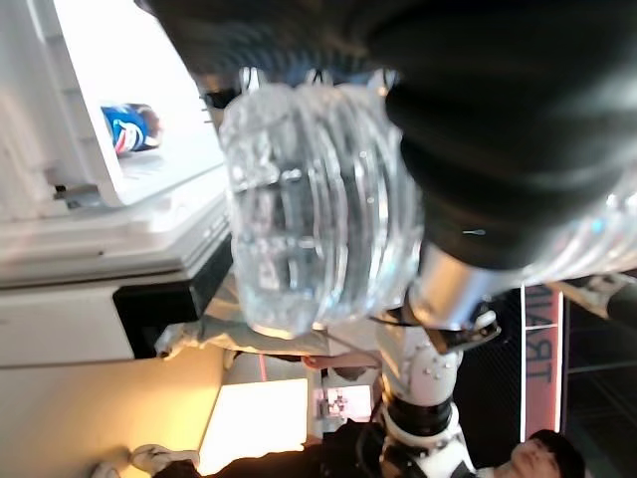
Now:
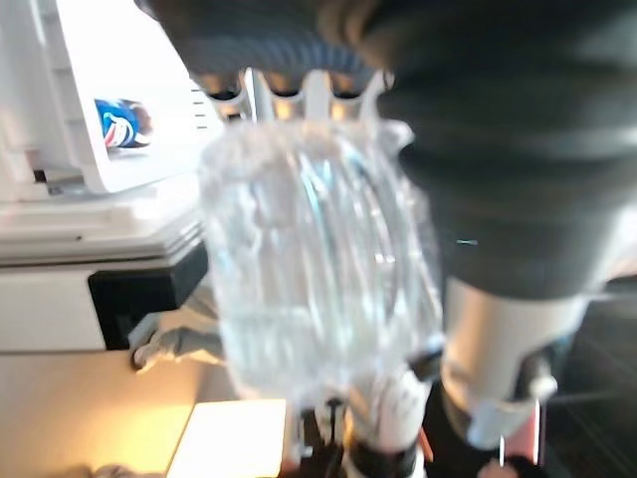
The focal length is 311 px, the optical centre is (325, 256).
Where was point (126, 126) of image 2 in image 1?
[136, 131]
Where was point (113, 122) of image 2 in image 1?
[123, 129]
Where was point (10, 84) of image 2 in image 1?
[20, 105]
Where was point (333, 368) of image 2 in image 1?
moved
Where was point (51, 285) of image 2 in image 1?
[80, 302]
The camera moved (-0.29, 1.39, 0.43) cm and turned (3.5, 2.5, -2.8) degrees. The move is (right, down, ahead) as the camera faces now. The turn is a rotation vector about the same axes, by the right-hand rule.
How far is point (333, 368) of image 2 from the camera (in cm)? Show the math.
In image 1: it moved, so can't triangulate
Estimated depth: about 10.2 cm
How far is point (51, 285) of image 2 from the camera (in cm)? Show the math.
In image 1: (80, 302)
Lens distortion: small
Without the rotation = (80, 302) rotated by (-3.5, -2.5, 2.8) degrees = (52, 311)
Parallax in y = 311 - 285 = 26 px
Pixels from centre = 311 - 256 = 55 px
Depth = (focal length * move down - pixels from centre * move ahead) / parallax = (311 * 1.39 - 55 * 0.43) / 26 = (432.29 - 23.65) / 26 = 408.64 / 26 = 15.7 cm
